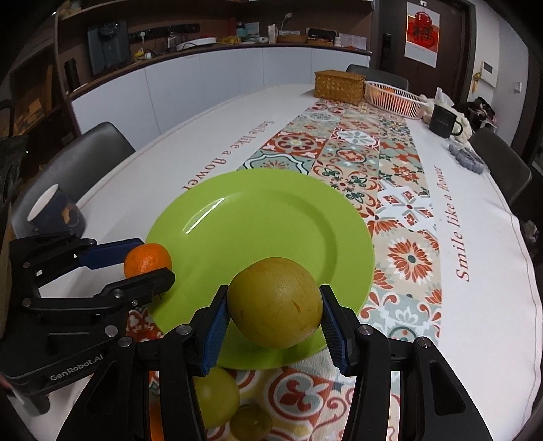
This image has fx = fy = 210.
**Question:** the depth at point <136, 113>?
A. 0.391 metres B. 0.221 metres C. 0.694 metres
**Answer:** C

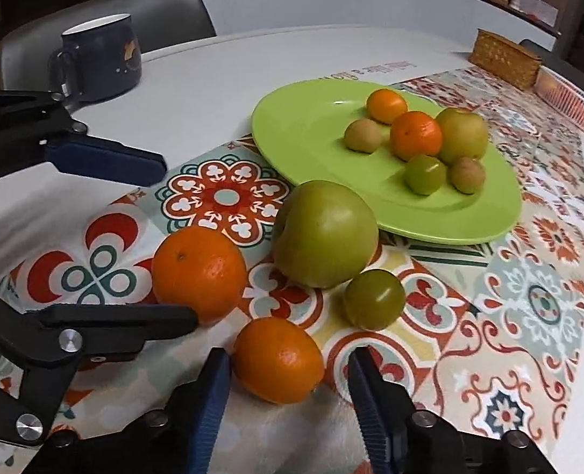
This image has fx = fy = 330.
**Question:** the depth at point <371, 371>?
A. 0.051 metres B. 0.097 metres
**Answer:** B

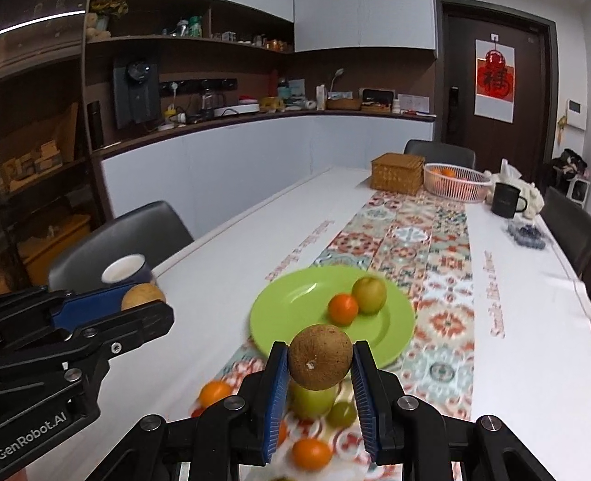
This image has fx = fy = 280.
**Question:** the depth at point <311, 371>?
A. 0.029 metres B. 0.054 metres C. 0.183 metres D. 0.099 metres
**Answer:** D

